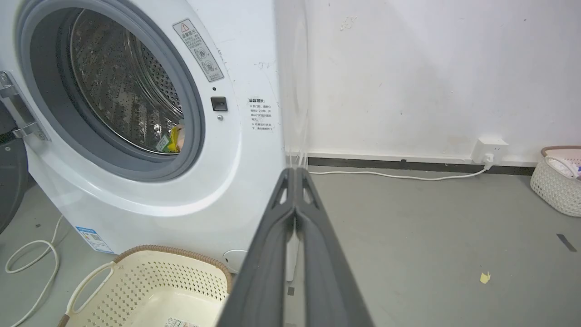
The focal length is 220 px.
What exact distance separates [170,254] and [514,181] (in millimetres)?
1307

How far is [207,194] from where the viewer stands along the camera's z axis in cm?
45.7

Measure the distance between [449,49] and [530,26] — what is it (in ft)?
0.78

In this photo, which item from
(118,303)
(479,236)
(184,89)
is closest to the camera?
(184,89)

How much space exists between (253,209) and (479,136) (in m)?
0.87

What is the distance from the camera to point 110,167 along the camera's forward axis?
1.541 feet

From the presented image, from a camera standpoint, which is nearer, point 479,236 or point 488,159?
point 479,236

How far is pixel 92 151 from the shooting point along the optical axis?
18.14 inches

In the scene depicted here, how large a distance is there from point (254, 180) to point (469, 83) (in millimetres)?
789

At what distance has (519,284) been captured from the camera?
0.57 meters

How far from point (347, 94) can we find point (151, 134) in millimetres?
632

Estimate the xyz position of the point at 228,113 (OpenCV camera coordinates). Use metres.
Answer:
(-0.097, -0.100, 0.351)

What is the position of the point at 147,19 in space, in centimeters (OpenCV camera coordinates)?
(-19.5, -21.4, 29.8)

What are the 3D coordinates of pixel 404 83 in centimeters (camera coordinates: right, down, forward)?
(37.8, -31.3, 74.1)

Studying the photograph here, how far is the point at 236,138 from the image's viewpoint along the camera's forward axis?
371 mm

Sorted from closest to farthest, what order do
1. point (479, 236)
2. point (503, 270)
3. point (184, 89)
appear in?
point (184, 89) < point (503, 270) < point (479, 236)

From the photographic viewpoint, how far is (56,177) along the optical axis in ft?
1.61

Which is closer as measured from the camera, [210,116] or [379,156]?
[210,116]

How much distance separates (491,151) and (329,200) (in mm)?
604

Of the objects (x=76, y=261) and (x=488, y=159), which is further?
(x=488, y=159)

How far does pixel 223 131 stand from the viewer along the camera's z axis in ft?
1.22

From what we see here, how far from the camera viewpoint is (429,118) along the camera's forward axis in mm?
791

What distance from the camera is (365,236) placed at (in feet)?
2.40
